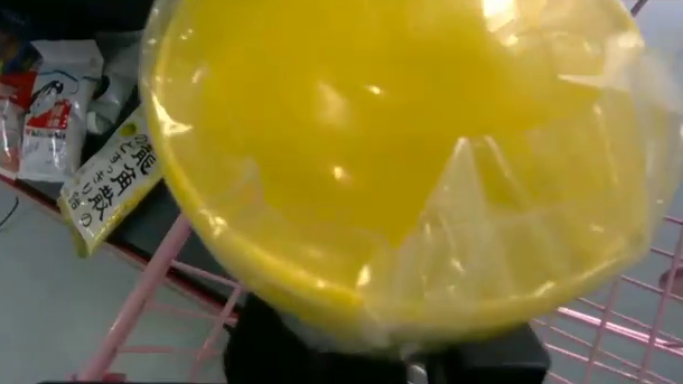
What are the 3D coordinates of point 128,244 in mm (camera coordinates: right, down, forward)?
(-258, 64, 437)

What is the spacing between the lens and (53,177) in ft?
1.66

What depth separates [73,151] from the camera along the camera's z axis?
504mm

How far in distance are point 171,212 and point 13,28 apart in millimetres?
565

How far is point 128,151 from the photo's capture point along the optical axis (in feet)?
1.52

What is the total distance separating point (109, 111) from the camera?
20.71 inches

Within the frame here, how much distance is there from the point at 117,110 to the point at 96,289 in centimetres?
63.9

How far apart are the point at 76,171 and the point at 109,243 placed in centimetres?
11.8

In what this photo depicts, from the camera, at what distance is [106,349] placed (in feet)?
0.49

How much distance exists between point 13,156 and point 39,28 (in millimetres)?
262

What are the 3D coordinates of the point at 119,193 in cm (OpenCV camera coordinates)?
(-26.9, 0.2, 43.8)

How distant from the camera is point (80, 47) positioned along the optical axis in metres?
0.53

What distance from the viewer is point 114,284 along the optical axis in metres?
0.95

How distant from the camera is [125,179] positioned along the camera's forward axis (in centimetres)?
44.7

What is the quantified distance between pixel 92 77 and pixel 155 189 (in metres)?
0.21

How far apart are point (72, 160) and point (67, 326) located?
2.162 ft

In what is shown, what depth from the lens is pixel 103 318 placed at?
91.1 centimetres

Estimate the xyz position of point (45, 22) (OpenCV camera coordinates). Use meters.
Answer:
(-0.535, -0.306, 0.654)
